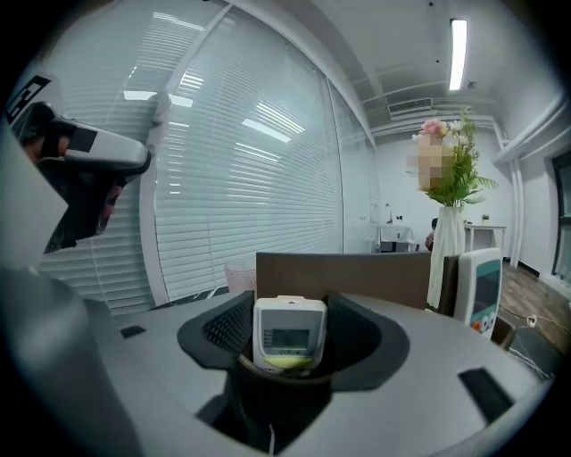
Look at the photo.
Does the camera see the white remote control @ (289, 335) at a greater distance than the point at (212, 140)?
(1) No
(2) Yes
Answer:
1
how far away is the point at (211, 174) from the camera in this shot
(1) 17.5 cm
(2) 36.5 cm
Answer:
2
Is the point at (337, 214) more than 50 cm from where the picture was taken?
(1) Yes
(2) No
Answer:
1
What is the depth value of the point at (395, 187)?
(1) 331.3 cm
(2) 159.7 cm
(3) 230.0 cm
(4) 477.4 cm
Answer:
3
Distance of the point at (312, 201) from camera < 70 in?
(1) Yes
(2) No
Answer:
1
